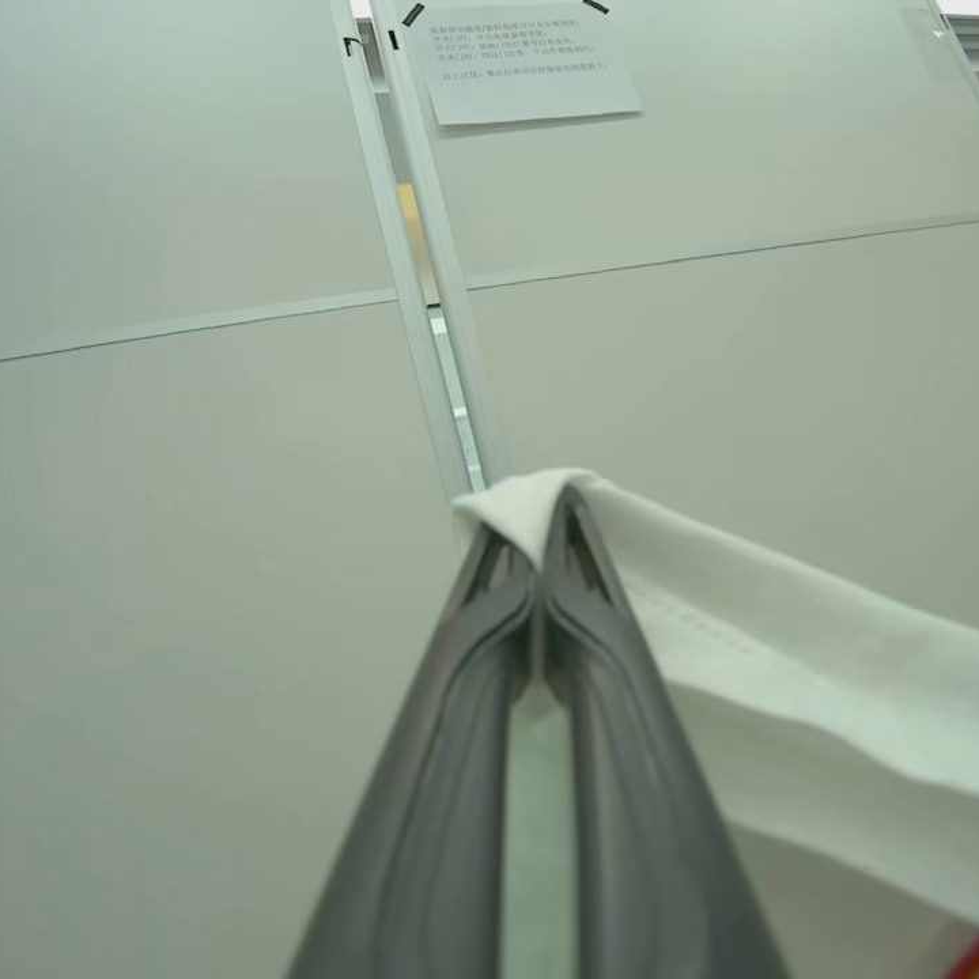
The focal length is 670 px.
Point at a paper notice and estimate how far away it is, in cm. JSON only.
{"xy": [528, 63], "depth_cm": 92.9}
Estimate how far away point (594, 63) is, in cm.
94.9
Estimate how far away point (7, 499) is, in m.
0.695
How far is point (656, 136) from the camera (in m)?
0.936
